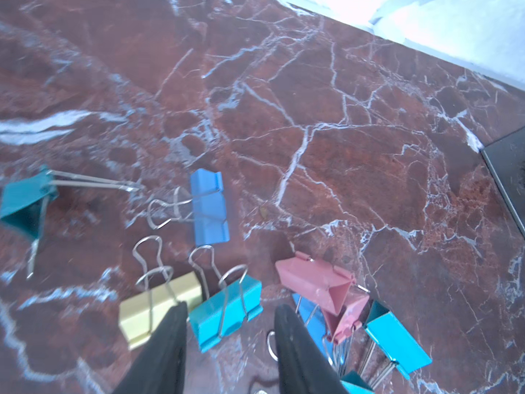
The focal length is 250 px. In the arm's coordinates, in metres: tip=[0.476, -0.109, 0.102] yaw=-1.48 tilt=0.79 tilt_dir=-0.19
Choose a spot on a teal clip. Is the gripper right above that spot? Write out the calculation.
Teal clip: pixel (224, 311)
Where the gripper would land: (200, 292)
Error right in the image ≈ 0.015 m
Error up in the image ≈ -0.010 m
Image right, in the arm's axes = (cos(yaw), sin(yaw)) = (cos(-1.48), sin(-1.48)) = (0.091, -0.996)
Image up, in the arm's axes = (-sin(yaw), cos(yaw)) = (0.996, 0.091)
Move = error right · image right + error up · image up = 0.015 · (0.091, -0.996) + (-0.010) · (0.996, 0.091) = (-0.009, -0.016) m
Target = tip + move = (0.476, -0.109) + (-0.009, -0.016) = (0.467, -0.125) m
Distance to move = √((-0.009)² + (-0.016)²) = 0.018 m
Lined up (within 0.02 m)? 0.018 < 0.02, so yes
